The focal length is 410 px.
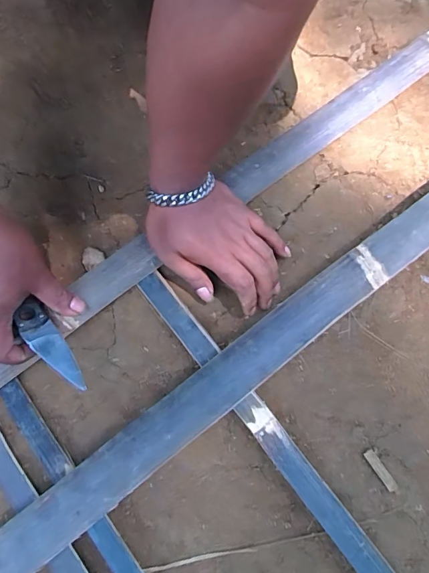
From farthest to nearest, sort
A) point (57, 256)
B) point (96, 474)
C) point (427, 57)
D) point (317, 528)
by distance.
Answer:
point (427, 57)
point (57, 256)
point (317, 528)
point (96, 474)

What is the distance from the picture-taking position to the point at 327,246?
460mm

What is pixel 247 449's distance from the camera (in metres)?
0.415

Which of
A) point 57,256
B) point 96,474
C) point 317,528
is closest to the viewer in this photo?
point 96,474

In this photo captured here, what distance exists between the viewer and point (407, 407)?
1.381 feet

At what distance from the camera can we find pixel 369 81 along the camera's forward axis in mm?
484

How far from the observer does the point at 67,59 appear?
0.503m

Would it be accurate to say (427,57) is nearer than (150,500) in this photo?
No

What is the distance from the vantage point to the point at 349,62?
506 mm

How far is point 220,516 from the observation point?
400 millimetres

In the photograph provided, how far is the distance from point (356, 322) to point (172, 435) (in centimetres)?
23.0

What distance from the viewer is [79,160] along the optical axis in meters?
0.470

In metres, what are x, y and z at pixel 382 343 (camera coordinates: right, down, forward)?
(0.181, 0.061, 0.439)

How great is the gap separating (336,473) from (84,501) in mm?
241

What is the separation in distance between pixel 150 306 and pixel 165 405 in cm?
10.6

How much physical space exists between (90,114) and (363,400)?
446mm

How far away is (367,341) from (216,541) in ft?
0.833

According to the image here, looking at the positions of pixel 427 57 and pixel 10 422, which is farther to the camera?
pixel 427 57

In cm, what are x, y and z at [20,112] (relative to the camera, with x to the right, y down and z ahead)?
(-22.9, -20.5, 48.1)

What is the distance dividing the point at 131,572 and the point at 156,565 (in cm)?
3.4

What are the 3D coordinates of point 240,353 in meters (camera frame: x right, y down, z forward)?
(0.024, 0.063, 0.383)

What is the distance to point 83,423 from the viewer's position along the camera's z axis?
1.334 ft

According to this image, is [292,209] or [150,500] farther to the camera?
[292,209]
